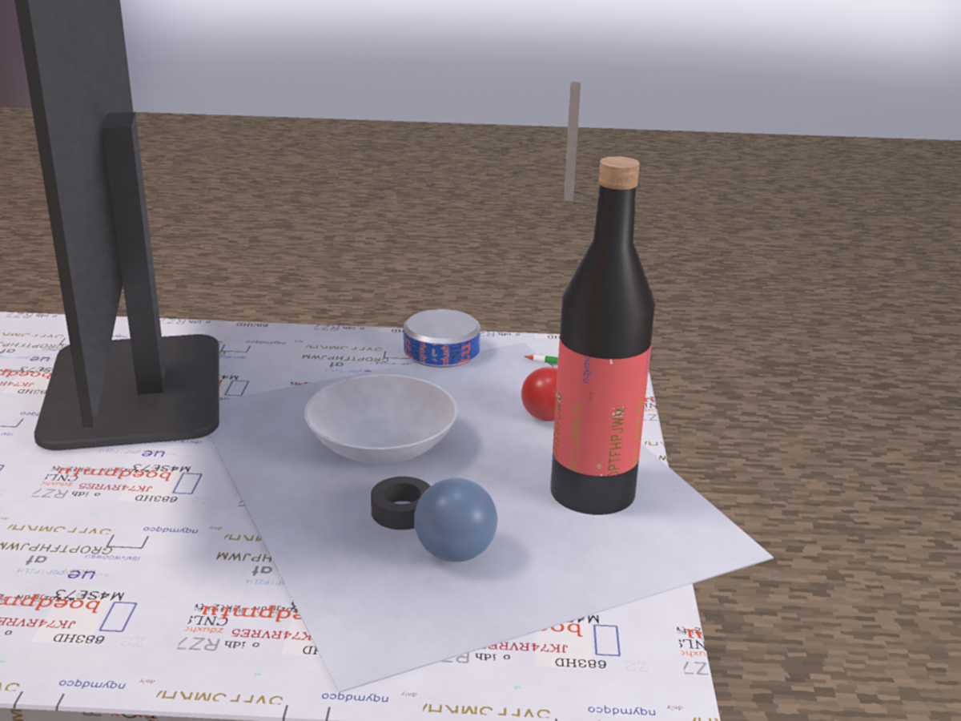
the bottle near (604, 358) len: 12 inches
the bottle near (604, 358) span across: 3 inches
dist the can near (441, 338) to the bottle near (604, 358): 13 inches
the can near (441, 338) z distance from camera: 46 inches
nearer to lens (the bowl near (381, 417) / the ball near (456, 520)): The ball
